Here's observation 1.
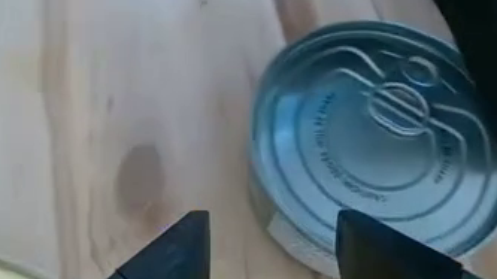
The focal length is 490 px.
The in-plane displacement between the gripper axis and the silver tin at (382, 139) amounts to 0.035 meters to the right and 0.005 meters up.
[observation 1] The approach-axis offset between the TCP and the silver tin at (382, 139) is 0.045 meters.
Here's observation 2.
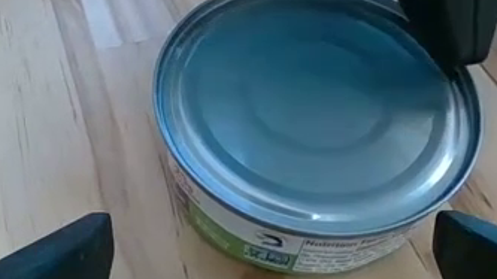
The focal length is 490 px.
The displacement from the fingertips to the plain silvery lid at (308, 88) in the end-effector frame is 0.008 meters to the right, 0.027 meters up and 0.023 meters forward.
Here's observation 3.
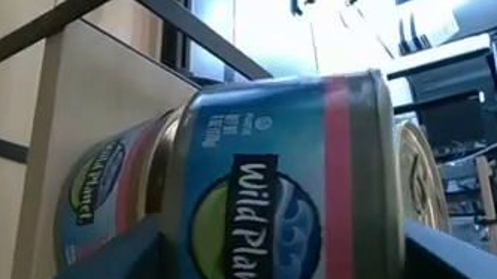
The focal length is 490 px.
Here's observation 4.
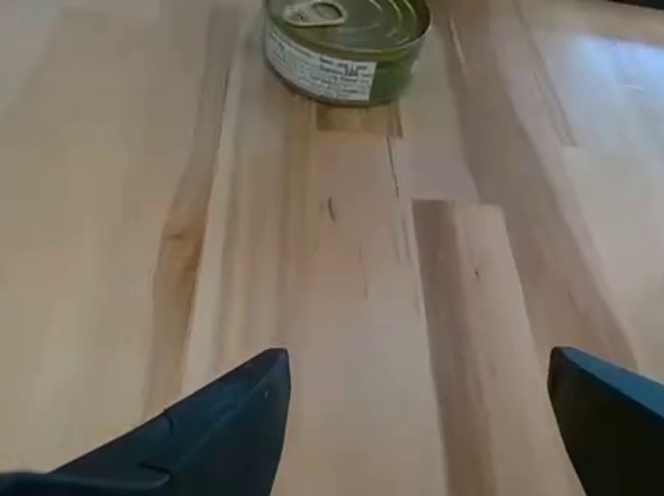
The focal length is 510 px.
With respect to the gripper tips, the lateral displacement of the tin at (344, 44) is 0.027 meters to the left.
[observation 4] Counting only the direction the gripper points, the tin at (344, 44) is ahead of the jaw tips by 0.167 meters.
